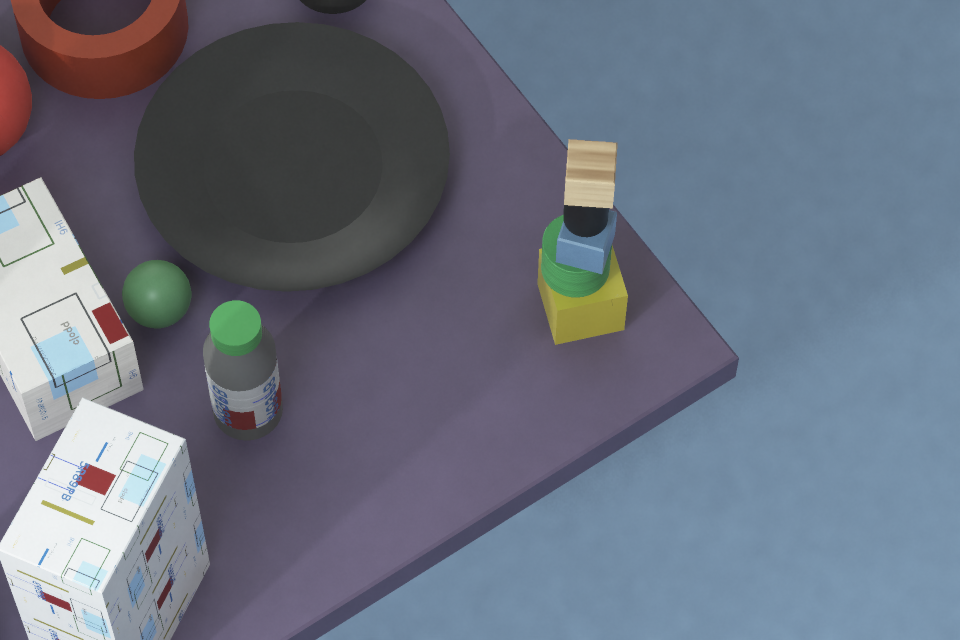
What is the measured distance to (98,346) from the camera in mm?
1691

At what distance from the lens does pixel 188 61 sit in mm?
1843

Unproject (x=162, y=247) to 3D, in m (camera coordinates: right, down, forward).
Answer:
(-0.202, -0.046, 1.799)

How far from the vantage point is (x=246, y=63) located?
1.851 m

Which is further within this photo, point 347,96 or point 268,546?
point 347,96

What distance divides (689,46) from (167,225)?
1043 millimetres

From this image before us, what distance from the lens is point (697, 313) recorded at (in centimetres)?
177.9

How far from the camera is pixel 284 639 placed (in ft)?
5.493

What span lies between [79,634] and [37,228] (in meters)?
0.281

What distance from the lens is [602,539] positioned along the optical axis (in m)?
2.482

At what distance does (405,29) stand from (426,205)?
5.84 inches

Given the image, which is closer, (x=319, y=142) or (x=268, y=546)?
(x=268, y=546)

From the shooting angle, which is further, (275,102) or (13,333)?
(275,102)

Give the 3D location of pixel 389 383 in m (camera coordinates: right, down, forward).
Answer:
(-0.056, 0.039, 1.754)

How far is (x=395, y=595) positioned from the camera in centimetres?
245.5

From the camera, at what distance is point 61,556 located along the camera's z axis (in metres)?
1.509

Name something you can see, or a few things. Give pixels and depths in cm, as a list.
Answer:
- ball (156, 294): 173.7 cm
- bottle (242, 372): 166.1 cm

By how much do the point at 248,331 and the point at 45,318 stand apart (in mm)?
139
